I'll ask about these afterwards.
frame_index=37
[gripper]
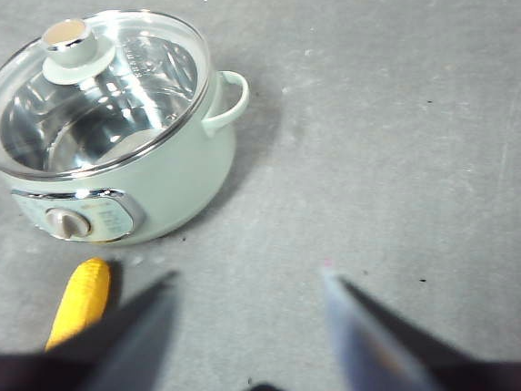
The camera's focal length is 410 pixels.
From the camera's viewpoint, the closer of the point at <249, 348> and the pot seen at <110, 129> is the point at <249, 348>.
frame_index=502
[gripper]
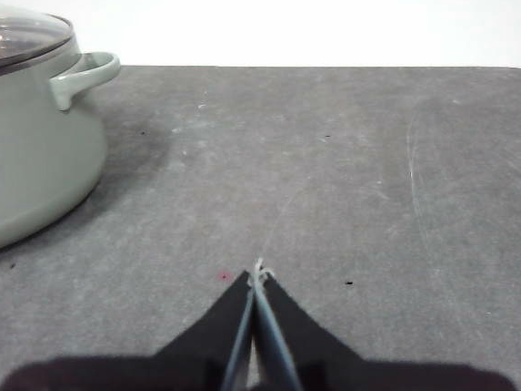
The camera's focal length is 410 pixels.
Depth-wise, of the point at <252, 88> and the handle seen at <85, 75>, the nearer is the handle seen at <85, 75>.
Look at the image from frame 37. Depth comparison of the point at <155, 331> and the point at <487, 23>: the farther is the point at <487, 23>.
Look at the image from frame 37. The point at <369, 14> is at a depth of 63 cm.
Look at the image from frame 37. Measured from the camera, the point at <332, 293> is 39 cm away.
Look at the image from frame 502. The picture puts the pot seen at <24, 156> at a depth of 28 cm.
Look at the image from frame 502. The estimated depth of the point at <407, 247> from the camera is 32 cm.
